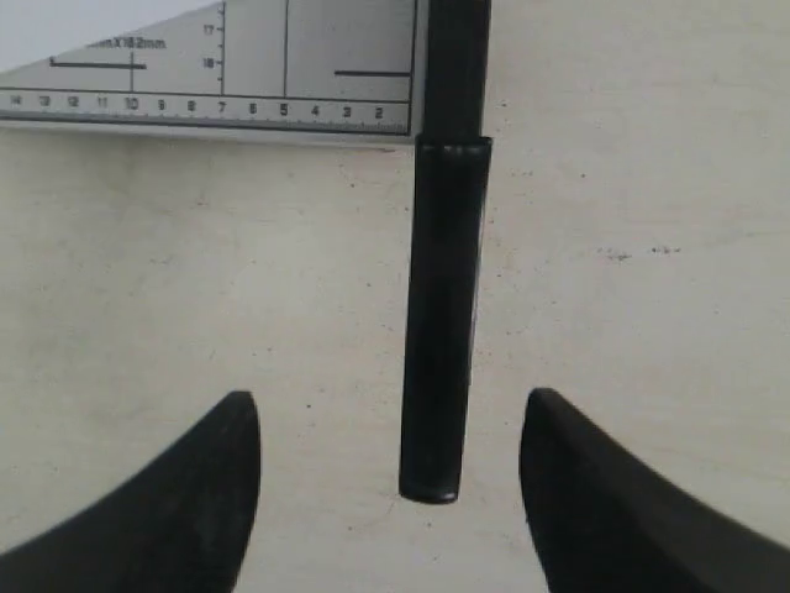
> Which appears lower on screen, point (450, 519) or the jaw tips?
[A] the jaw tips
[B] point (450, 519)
B
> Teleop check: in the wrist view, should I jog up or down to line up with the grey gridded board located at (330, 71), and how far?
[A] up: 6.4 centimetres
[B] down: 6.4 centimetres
A
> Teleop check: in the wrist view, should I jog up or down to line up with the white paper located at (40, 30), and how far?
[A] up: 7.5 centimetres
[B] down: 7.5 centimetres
A
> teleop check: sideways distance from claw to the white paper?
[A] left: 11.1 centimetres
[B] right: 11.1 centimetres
A
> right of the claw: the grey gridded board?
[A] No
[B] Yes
A
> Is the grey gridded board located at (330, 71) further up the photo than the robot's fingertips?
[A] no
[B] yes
B
